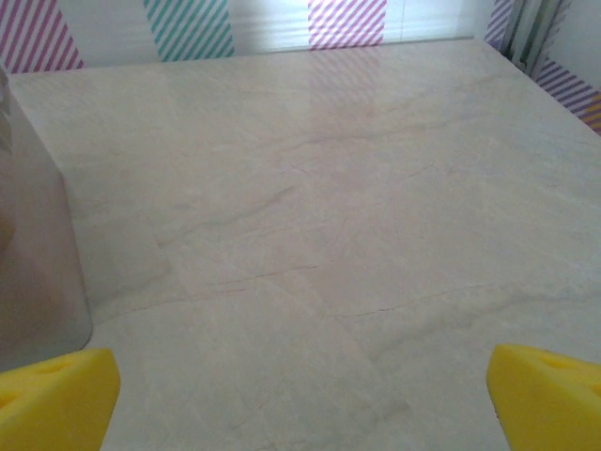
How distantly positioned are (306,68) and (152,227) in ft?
0.83

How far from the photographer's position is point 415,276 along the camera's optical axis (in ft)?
0.65

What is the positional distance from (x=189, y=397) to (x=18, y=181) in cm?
12.1

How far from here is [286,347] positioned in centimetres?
17.2

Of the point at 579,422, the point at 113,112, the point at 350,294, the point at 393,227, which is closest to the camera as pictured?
the point at 579,422

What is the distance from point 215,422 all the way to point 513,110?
0.33 metres

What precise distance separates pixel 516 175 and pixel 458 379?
0.528 feet

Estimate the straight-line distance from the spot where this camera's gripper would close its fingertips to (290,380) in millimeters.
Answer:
76

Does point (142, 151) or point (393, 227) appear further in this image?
point (142, 151)

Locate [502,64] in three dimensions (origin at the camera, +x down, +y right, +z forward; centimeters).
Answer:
(-16.8, 21.4, 37.8)

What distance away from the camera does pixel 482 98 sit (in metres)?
0.33

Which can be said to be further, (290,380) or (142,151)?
(142,151)

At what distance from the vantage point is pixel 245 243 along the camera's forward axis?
21.9 centimetres

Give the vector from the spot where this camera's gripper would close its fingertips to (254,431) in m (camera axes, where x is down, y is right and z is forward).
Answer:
(0.047, -0.018, 0.055)

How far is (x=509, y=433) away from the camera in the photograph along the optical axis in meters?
0.09

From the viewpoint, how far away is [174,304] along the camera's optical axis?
19.1cm

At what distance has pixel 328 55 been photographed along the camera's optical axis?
0.41 metres

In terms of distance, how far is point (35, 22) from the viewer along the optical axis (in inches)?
15.42

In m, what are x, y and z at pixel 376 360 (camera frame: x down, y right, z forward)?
(0.060, 0.036, 0.166)

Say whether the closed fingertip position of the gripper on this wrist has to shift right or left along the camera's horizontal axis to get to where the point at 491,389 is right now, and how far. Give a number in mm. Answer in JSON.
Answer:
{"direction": "right", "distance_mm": 48}

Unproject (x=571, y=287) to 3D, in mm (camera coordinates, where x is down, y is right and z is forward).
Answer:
(31, 141, 188)

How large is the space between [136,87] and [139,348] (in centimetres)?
29.7

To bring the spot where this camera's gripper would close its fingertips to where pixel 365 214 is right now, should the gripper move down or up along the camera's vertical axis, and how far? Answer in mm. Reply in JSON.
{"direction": "up", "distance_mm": 43}

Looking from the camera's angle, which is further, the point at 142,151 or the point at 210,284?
the point at 142,151

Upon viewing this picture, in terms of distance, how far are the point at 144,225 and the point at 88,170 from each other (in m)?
0.09

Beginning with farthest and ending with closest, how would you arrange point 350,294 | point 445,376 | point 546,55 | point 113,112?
point 546,55
point 113,112
point 350,294
point 445,376

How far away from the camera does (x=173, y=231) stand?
0.750ft
